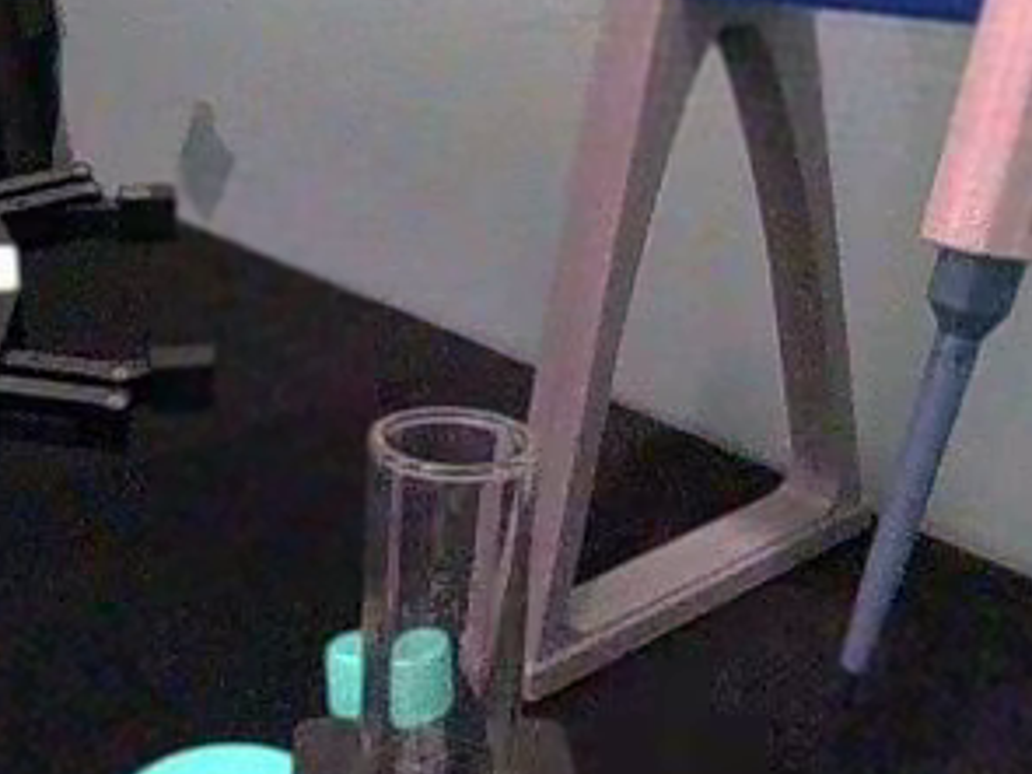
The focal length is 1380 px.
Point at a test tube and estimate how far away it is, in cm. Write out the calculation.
Location: (463, 516)
Opposite edges: (362, 722), (512, 728)
Size in pixels = √((512 − 362)² + (728 − 722)²) = 150 px
True size ≈ 1.5 cm
Distance = focal length × true size / size in pixels = 1380 × 1.5 / 150 = 13.8 cm
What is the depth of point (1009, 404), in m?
0.459
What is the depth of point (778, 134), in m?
0.418
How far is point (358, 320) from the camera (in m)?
0.724
